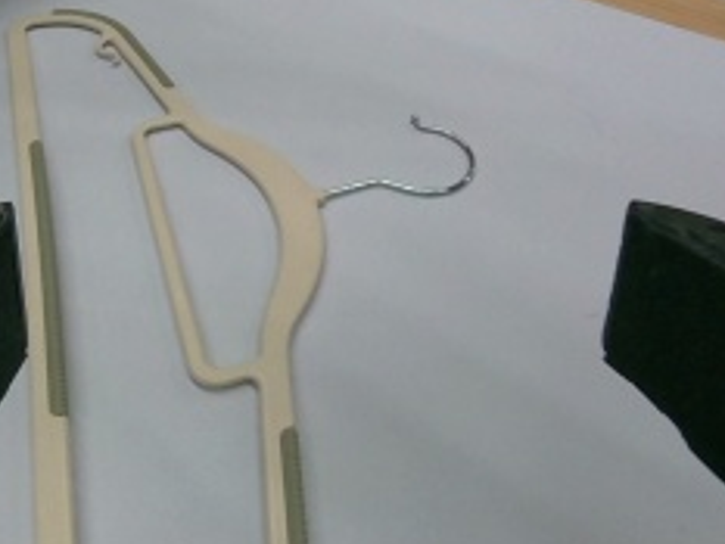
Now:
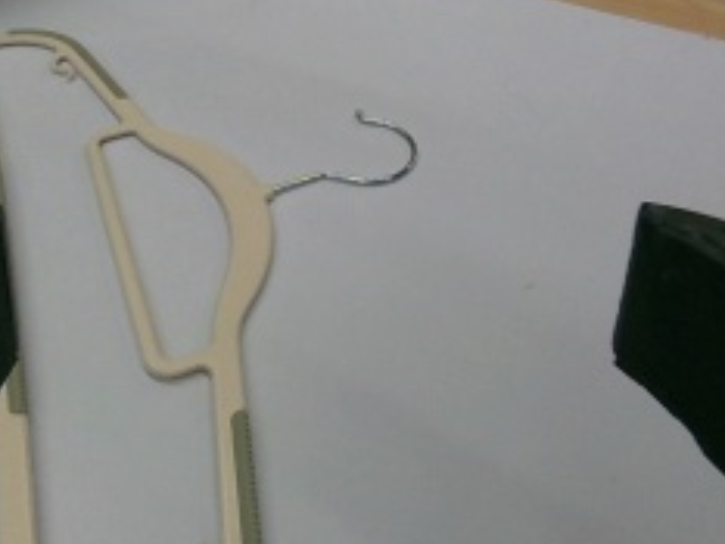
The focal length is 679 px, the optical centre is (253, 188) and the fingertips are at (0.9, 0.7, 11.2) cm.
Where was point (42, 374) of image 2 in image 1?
[84, 375]
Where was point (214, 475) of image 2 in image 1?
[261, 494]
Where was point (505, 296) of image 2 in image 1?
[565, 323]
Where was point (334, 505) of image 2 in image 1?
[385, 534]
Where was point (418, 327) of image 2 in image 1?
[475, 351]
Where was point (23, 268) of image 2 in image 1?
[65, 262]
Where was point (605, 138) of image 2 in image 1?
[673, 159]
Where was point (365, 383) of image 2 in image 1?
[419, 407]
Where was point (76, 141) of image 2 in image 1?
[121, 130]
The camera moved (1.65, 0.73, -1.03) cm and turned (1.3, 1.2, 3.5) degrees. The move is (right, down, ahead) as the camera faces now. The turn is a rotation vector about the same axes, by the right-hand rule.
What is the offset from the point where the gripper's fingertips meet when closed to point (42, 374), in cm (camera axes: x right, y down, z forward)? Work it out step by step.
Match in image 1: (84, 375)
Lens distortion: small
Corrected for the turn = (84, 375) rotated by (-1.3, -1.2, -3.5) degrees = (80, 403)
Shift in x = 80 - 42 = 38 px
Pixels from centre = 80 - 253 = -173 px
Depth = (focal length × move right - pixels from centre × move ahead) / shift = (679 × 1.65 - (-173) × (-1.03)) / 38 = (1120.35 - 178.19) / 38 = 942.16 / 38 = 24.8 cm
Right of the camera = (x - centre x) × depth / focal length = (42 - 253) × 24.8 / 679 = -7.7 cm
Down from the camera = (y - centre y) × depth / focal length = (374 - 188) × 24.8 / 679 = 6.8 cm
From the fingertips = (right, down, depth) - fingertips = (-7.7, 6.8, 24.8) - (0.9, 0.7, 11.2) = (-8.6, 6.1, 13.6) cm
If I closed now, would that point be between the fingertips? no
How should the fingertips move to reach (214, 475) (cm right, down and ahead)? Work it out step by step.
Match in image 1: (261, 494)
Lens distortion: small
Corrected for the turn = (261, 494) rotated by (-1.3, -1.2, -3.5) degrees = (266, 512)
Shift in x = 266 - 214 = 52 px
Pixels from centre = 266 - 253 = 13 px
Depth = (focal length × move right - pixels from centre × move ahead) / shift = (679 × 1.65 - 13 × (-1.03)) / 52 = (1120.35 - (-13.39)) / 52 = 1133.74 / 52 = 21.8 cm
Right of the camera = (x - centre x) × depth / focal length = (214 - 253) × 21.8 / 679 = -1.3 cm
Down from the camera = (y - centre y) × depth / focal length = (475 - 188) × 21.8 / 679 = 9.2 cm
From the fingertips = (right, down, depth) - fingertips = (-1.3, 9.2, 21.8) - (0.9, 0.7, 11.2) = (-2.2, 8.5, 10.6) cm
If I closed now, would that point be between the fingertips? no
